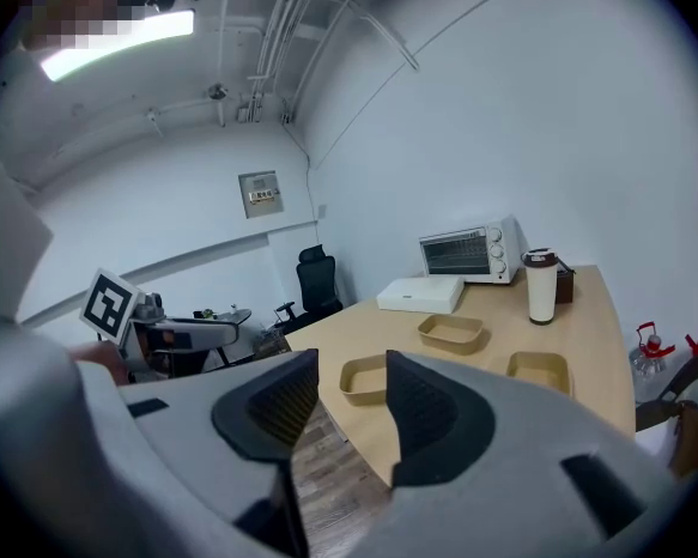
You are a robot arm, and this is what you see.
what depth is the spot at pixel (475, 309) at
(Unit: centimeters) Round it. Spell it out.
Fifty-five centimetres
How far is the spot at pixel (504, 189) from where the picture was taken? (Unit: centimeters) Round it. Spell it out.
Sixty-three centimetres
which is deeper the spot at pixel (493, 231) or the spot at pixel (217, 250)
The spot at pixel (217, 250)
